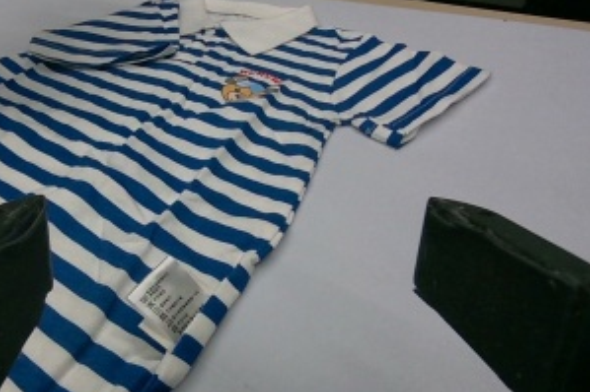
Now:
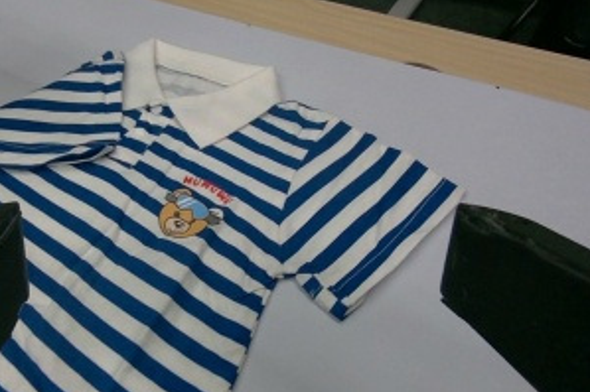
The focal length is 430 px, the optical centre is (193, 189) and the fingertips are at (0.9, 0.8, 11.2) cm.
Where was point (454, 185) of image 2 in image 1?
[480, 69]
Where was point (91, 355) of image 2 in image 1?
[169, 170]
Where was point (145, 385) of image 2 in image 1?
[223, 185]
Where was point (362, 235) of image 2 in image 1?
[406, 98]
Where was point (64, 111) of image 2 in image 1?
[127, 30]
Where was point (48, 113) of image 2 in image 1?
[113, 31]
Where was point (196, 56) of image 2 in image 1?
[241, 3]
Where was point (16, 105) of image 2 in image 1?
[85, 24]
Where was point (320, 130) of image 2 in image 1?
[357, 42]
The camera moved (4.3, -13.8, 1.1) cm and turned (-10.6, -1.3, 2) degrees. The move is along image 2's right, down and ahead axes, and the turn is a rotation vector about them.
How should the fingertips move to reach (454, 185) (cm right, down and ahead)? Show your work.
In image 1: (480, 69)
Lens distortion: small
Corrected for the turn = (480, 69) rotated by (10.6, 1.3, -2) degrees = (511, -37)
Parallax in y = -37 - 185 = -222 px
Pixels from centre = -37 - 189 = -226 px
Depth = (focal length * move down - pixels from centre * move ahead) / parallax = (430 * (-13.8) - (-226) * 1.1) / (-222) = (-5934 - (-248.6)) / (-222) = -5685.4 / (-222) = 25.6 cm
Right of the camera: about 15.7 cm
Down from the camera: about -0.3 cm
Offset = (right, down, depth) - fingertips = (15.7, -0.3, 25.6) - (0.9, 0.8, 11.2) = (14.8, -1.1, 14.4) cm
Would closing now pinch that exact spot? no
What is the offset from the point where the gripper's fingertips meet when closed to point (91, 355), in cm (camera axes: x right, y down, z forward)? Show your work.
In image 1: (169, 170)
Lens distortion: small
Corrected for the turn = (169, 170) rotated by (10.6, 1.3, -2) degrees = (176, 89)
Parallax in y = 89 - 355 = -266 px
Pixels from centre = 89 - 189 = -100 px
Depth = (focal length * move down - pixels from centre * move ahead) / parallax = (430 * (-13.8) - (-100) * 1.1) / (-266) = (-5934 - (-110)) / (-266) = -5824 / (-266) = 21.9 cm
Right of the camera = (x - centre x) * depth / focal length = (91 - 193) * 21.9 / 430 = -5.2 cm
Down from the camera = (y - centre y) * depth / focal length = (355 - 189) * 21.9 / 430 = 8.5 cm
Offset = (right, down, depth) - fingertips = (-5.2, 8.5, 21.9) - (0.9, 0.8, 11.2) = (-6.1, 7.7, 10.7) cm
Would closing now pinch that exact spot? no
